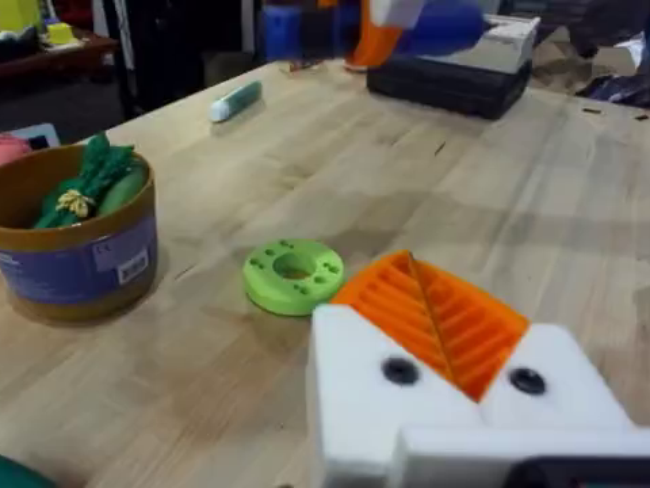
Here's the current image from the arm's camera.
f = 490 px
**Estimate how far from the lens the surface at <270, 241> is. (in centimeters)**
It's roughly 45.7 cm from the lens.

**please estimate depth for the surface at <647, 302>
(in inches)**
About 17.6 in from the camera.

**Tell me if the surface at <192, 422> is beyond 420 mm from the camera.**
no

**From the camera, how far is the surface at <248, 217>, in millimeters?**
I'd estimate 527 mm.

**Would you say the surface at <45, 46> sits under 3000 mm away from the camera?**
yes

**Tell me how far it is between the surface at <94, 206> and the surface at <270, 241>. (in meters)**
Close to 0.158 m.

